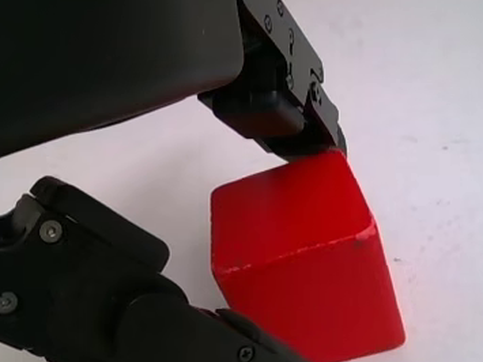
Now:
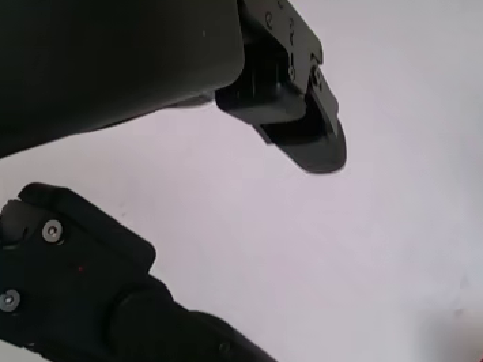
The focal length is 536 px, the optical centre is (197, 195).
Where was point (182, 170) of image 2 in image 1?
[167, 184]
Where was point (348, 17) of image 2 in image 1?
out of view
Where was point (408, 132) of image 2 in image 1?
[471, 51]
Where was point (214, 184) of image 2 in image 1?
[205, 187]
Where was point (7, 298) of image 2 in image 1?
on the gripper
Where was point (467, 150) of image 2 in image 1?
out of view
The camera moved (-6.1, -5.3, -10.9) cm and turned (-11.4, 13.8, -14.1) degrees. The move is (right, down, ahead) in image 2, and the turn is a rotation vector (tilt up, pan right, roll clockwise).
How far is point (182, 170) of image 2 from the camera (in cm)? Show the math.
Match in image 1: (167, 184)
Lens distortion: small
Without the rotation = (167, 184) rotated by (11.4, -13.8, 14.1) degrees = (49, 49)
Shift in x = 49 - 182 = -133 px
Pixels from centre = 49 - 197 = -148 px
Depth = (focal length * move right - pixels from centre * move ahead) / shift = (536 * (-6.1) - (-148) * (-10.9)) / (-133) = (-3269.6 - 1613.2) / (-133) = -4882.8 / (-133) = 36.7 cm
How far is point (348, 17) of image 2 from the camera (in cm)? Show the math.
Match in image 1: out of view, so can't triangulate
Estimated depth ≈ 48.6 cm
